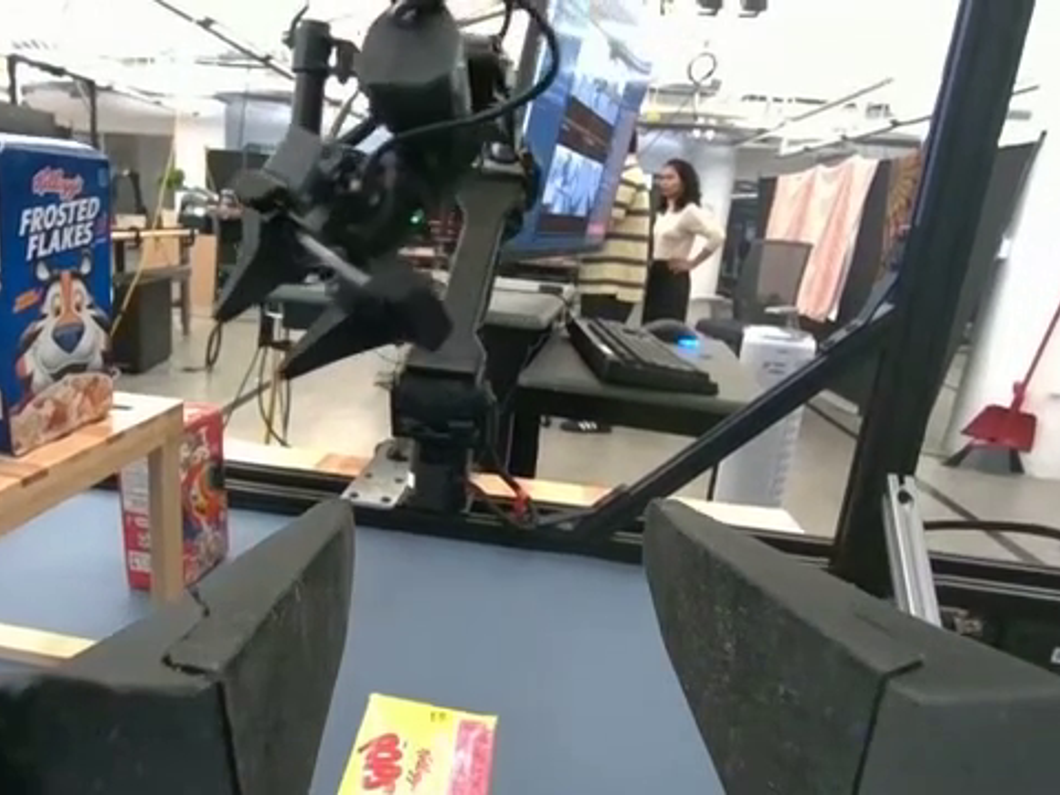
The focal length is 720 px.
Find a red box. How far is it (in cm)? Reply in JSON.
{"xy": [202, 444], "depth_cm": 51.9}
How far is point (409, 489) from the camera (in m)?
0.677
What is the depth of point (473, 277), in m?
0.636
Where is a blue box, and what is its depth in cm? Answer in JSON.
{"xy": [5, 191], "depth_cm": 26.3}
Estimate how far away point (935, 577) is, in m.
0.588
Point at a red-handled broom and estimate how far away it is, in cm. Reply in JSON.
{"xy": [1001, 427], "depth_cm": 357.9}
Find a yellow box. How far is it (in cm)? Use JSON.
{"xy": [422, 749], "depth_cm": 20.5}
